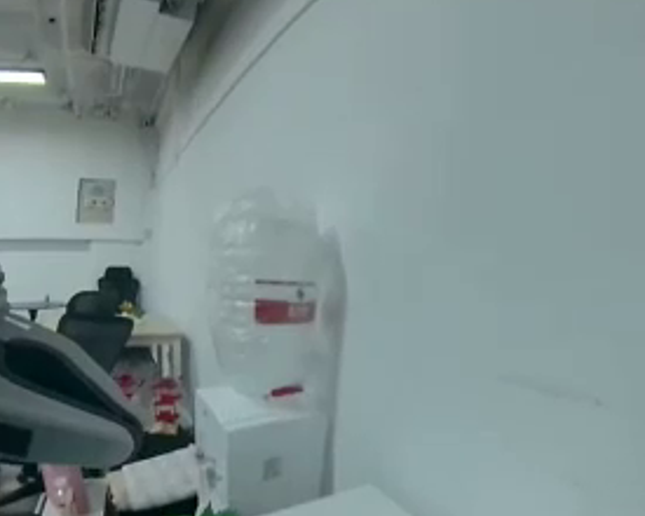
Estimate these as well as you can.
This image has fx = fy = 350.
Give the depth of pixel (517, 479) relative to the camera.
41.3 cm
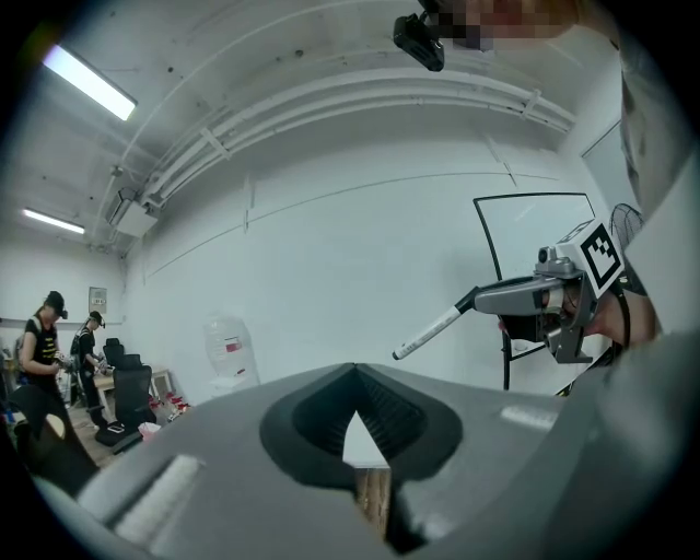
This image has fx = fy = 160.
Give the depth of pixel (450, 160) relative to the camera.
106.1 cm
